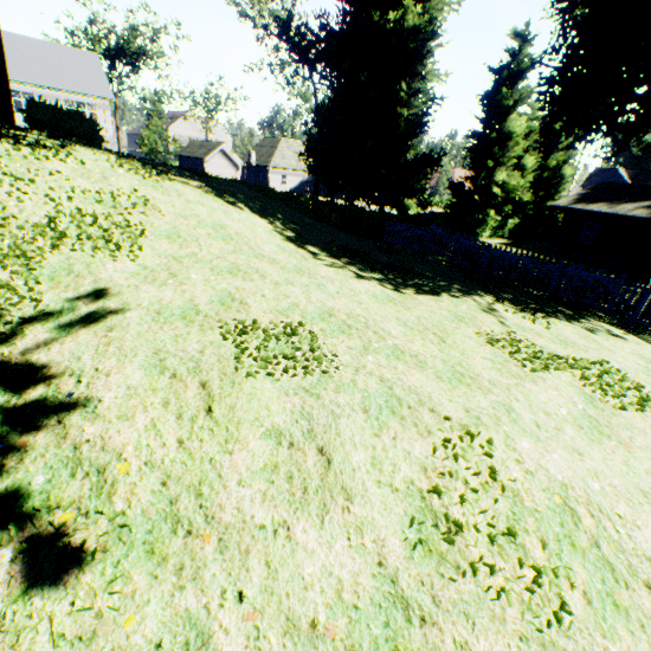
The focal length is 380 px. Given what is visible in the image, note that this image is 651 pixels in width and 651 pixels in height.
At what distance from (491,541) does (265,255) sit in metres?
6.71

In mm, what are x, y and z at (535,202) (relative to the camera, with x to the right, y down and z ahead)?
(23187, -13362, 41517)

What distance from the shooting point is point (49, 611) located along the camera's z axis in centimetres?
242

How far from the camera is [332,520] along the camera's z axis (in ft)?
10.4

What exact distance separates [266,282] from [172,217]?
2967mm

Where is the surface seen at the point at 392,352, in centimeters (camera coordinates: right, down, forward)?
(97, 39, 536)

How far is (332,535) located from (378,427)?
46.7 inches

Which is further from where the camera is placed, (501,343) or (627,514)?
(501,343)

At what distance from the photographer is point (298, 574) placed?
284 centimetres

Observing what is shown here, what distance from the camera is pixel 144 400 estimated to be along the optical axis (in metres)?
3.62

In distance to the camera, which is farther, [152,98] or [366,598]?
[152,98]

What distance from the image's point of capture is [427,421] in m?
4.16

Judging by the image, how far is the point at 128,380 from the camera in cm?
379

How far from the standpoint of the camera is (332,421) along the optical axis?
3.84 metres

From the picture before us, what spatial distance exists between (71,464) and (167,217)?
6059 mm

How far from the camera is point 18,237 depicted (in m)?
5.75

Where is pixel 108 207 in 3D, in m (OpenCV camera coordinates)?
(-4.11, -2.21, 7.52)

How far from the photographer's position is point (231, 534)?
2996 mm

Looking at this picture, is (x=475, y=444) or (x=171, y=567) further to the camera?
(x=475, y=444)

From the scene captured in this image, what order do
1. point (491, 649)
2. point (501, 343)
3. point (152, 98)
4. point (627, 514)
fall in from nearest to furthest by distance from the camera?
point (491, 649) < point (627, 514) < point (501, 343) < point (152, 98)

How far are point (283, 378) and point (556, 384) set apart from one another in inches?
169

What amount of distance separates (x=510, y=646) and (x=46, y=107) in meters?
18.3

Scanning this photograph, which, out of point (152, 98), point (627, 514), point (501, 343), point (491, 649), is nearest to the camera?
point (491, 649)
